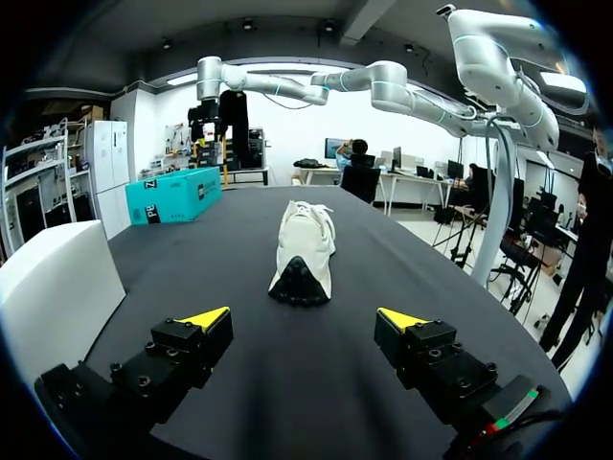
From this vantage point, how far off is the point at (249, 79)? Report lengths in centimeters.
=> The depth is 63.8 cm.
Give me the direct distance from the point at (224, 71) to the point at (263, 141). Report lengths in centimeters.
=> It comes to 234.1 cm.
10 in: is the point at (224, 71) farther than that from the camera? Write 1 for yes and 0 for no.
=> 1
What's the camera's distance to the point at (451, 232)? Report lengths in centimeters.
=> 270.1 cm.
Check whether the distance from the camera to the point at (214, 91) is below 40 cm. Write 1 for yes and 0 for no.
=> 0
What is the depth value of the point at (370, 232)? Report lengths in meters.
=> The depth is 0.535 m.
